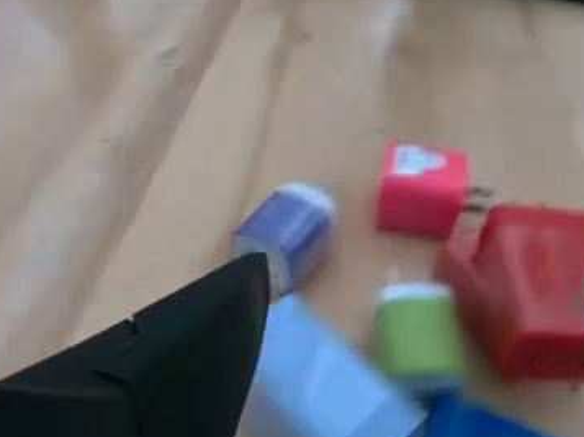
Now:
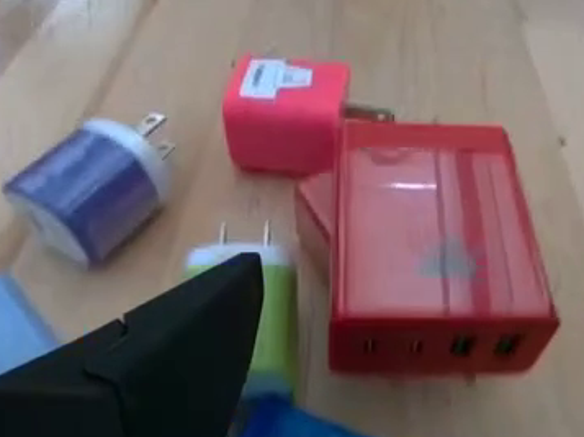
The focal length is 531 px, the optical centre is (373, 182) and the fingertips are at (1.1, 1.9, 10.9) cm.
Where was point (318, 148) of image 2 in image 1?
[447, 216]
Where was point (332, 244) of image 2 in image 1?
[484, 286]
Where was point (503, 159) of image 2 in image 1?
out of view
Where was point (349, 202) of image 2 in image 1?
[512, 262]
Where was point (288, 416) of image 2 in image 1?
[462, 407]
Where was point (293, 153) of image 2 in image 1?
[430, 218]
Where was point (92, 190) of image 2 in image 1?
[300, 237]
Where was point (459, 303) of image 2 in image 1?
out of view
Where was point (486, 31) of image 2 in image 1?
[543, 125]
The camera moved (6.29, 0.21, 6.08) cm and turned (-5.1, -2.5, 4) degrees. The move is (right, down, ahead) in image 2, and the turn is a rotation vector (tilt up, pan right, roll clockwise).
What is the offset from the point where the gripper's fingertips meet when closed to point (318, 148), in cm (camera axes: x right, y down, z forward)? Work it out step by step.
Same point in image 1: (447, 216)
Lens distortion: small
Without the rotation = (447, 216) rotated by (5.1, 2.5, -4) degrees = (471, 163)
Parallax in x = 471 - 318 = 153 px
Pixels from centre = 471 - 373 = 98 px
Depth = (focal length · move right - pixels from centre · move ahead) / parallax = (531 · 6.29 - 98 · 6.08) / 153 = (3339.99 - 595.84) / 153 = 2744.15 / 153 = 17.9 cm
Right of the camera = (x - centre x) · depth / focal length = (318 - 373) · 17.9 / 531 = -1.9 cm
Down from the camera = (y - centre y) · depth / focal length = (148 - 182) · 17.9 / 531 = -1.1 cm
Offset = (right, down, depth) - fingertips = (-1.9, -1.1, 17.9) - (1.1, 1.9, 10.9) = (-3.0, -3.0, 7.0) cm
If I closed now, would that point be between the fingertips? no
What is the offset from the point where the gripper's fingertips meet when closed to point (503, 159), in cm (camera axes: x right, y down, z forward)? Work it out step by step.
Same point in image 1: out of view, so can't triangulate
Estimated depth ≈ 13.3 cm
Right of the camera = (x - centre x) · depth / focal length = (503 - 373) · 13.3 / 531 = 3.3 cm
Down from the camera = (y - centre y) · depth / focal length = (159 - 182) · 13.3 / 531 = -0.6 cm
Offset = (right, down, depth) - fingertips = (3.3, -0.6, 13.3) - (1.1, 1.9, 10.9) = (2.2, -2.5, 2.4) cm
If I closed now, would that point be between the fingertips? no
